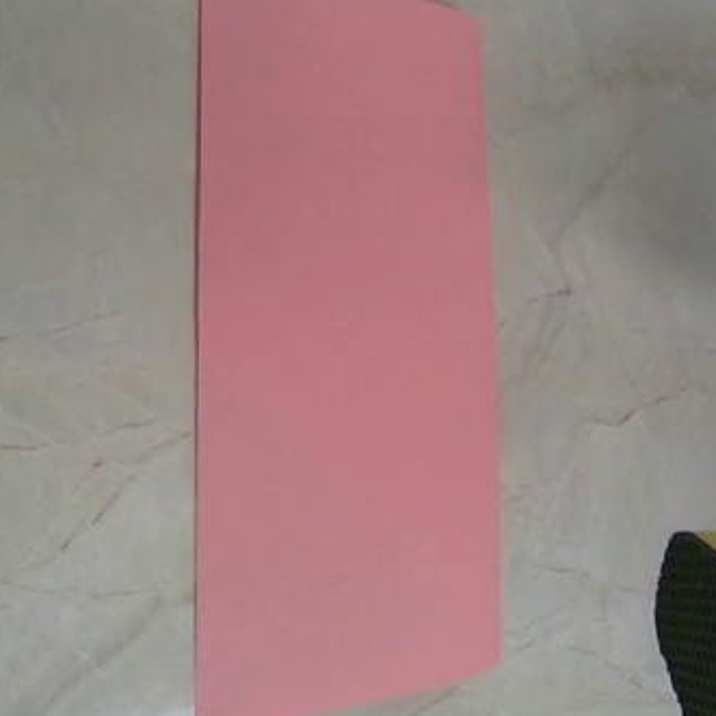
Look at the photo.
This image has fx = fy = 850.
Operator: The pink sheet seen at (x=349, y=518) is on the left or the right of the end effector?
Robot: Right, no doubt.
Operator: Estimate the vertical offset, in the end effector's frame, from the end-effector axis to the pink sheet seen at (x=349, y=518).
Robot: You'd move 3.6 in down.
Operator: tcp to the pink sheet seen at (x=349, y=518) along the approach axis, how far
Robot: Estimated 4.2 in.
